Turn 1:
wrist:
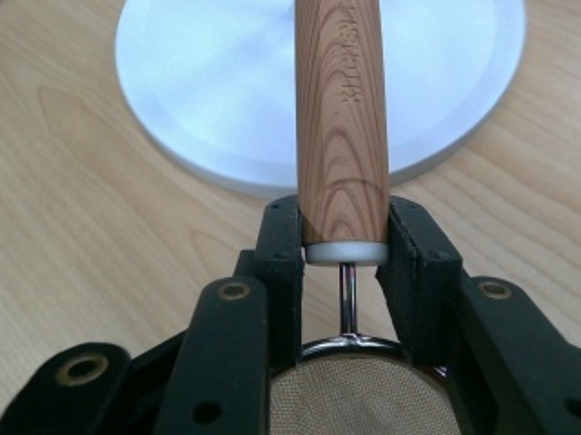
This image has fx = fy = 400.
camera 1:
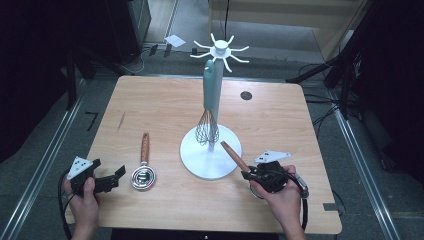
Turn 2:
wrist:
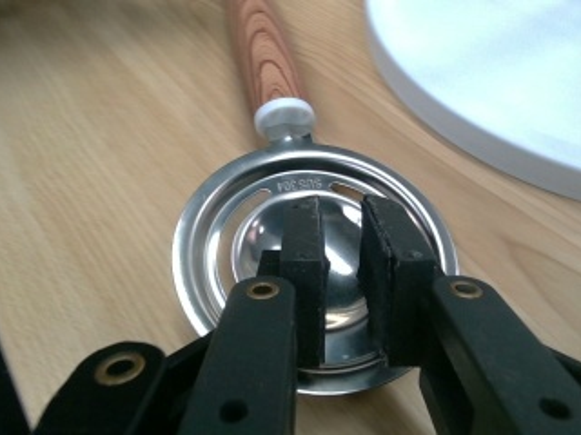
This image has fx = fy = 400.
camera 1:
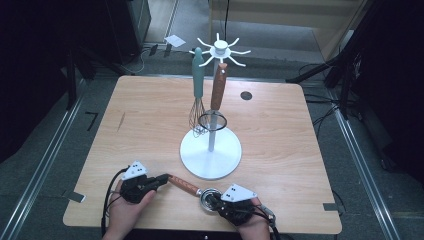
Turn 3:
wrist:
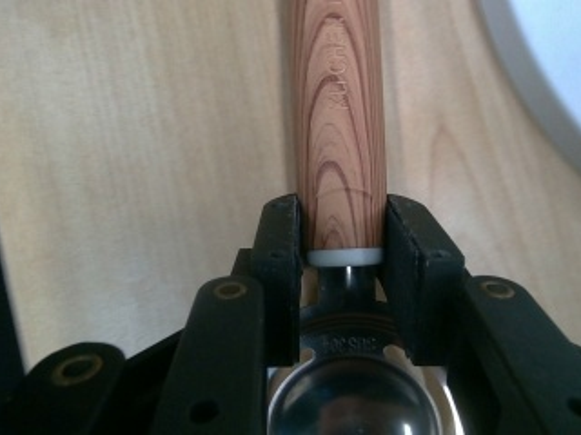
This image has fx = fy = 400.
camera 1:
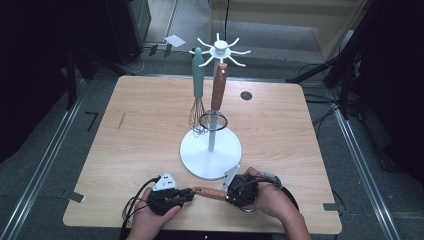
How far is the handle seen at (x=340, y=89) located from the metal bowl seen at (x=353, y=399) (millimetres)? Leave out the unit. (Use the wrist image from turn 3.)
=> 62
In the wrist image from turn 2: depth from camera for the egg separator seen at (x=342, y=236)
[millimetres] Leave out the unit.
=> 104
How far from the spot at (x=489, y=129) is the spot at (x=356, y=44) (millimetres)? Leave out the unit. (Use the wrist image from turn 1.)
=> 104
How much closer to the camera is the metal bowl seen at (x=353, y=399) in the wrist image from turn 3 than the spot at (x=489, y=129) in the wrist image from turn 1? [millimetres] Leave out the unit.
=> 103
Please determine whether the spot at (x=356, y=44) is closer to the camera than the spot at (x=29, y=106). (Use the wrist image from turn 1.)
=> Yes
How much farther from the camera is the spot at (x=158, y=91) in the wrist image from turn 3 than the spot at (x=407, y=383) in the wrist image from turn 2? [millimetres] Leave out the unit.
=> 29
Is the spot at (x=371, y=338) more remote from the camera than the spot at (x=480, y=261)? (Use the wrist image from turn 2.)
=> No
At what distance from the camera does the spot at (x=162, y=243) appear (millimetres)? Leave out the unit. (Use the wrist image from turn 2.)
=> 120
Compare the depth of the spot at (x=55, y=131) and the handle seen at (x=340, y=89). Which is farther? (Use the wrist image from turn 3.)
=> spot at (x=55, y=131)
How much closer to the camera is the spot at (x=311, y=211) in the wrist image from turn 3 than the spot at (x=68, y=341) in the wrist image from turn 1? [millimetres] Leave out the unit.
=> 78
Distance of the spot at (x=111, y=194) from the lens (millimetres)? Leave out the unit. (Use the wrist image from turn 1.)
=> 189
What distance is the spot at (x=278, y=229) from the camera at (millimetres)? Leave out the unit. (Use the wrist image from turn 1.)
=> 90
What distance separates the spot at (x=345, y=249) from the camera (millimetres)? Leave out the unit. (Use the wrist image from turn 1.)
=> 92
